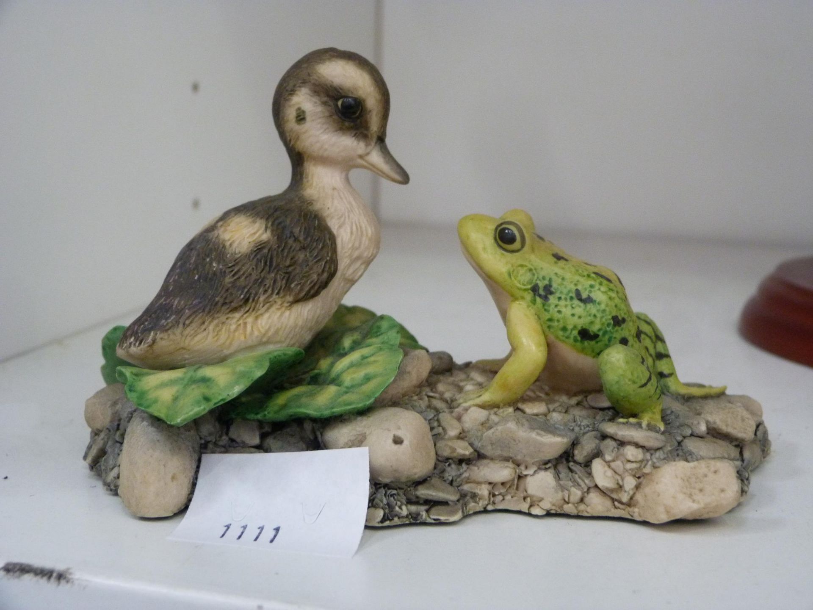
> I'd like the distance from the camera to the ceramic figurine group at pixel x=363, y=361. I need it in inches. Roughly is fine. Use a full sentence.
The camera is separated from the ceramic figurine group at pixel x=363, y=361 by 12 in.
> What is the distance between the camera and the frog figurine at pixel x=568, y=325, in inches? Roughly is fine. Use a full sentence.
The camera is separated from the frog figurine at pixel x=568, y=325 by 12 in.
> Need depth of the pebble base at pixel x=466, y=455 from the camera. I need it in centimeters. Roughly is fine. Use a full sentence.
The camera is separated from the pebble base at pixel x=466, y=455 by 29 cm.
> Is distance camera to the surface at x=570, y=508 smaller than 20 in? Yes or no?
Yes.
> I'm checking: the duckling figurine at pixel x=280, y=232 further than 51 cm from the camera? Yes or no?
No.
